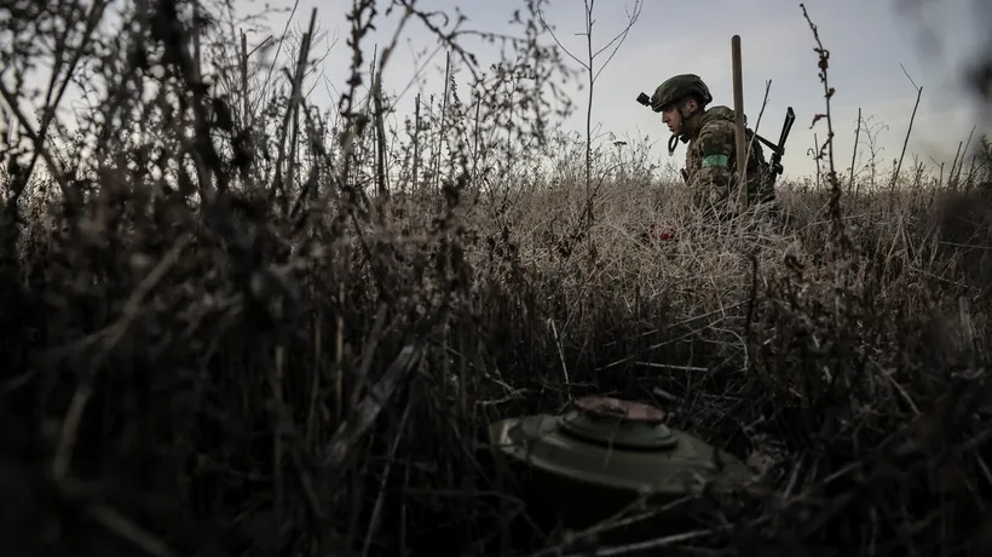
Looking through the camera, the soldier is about 13.9ft away.
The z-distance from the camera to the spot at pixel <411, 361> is 6.4ft.
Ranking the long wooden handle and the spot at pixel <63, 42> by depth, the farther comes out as the long wooden handle.
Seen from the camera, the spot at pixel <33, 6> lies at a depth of 6.5ft.
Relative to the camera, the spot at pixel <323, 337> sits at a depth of 6.2ft.
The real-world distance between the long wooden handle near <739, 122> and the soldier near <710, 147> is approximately 1.2ft.
